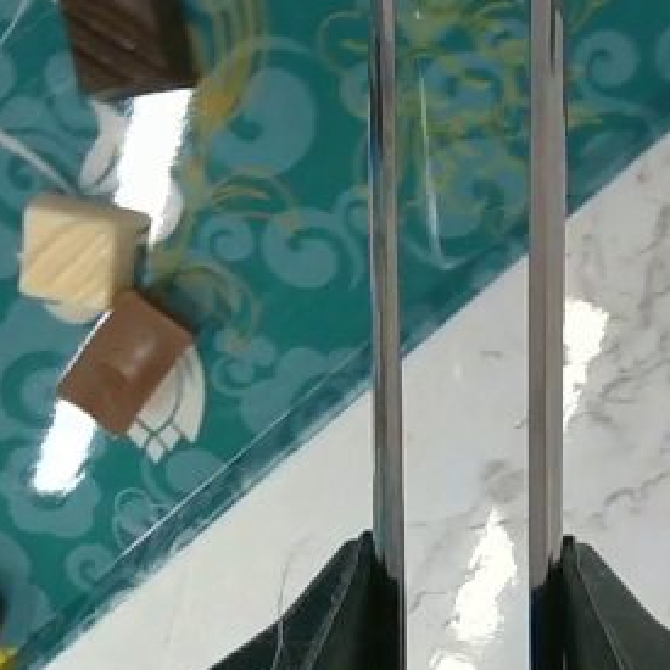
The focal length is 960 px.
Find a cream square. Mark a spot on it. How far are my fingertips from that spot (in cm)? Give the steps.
Where the fingertips would meet: at (468, 564), depth ~ 14.9 cm
Cream square: at (81, 244), depth ~ 23.8 cm
Ahead = object depth - fingertip depth = 23.8 - 14.9 = 8.9 cm
Right of the fingertips ~ -9.8 cm
Down from the fingertips ~ -6.7 cm
Straight-line distance = sqrt(ahead**2 + right**2 + down**2) = sqrt(8.9**2 + (-9.8)**2 + (-6.7)**2) = 14.8 cm
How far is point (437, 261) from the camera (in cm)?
25.4
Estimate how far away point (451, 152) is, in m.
0.245
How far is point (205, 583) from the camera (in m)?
0.288
